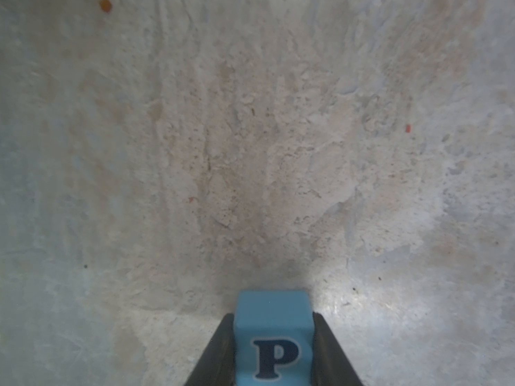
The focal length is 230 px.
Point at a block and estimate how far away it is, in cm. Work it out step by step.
Position in the image: (274, 328)
Edges: (234, 338), (313, 338)
Size in the image = 313 - 234 = 79 px
Physical size ~ 2.6 cm
Distance from the camera = focal length * physical size / size in the image = 230 * 2.6 / 79 = 7.6 cm
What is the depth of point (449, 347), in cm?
10.4
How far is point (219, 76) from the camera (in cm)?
7.8
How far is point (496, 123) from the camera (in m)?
0.082
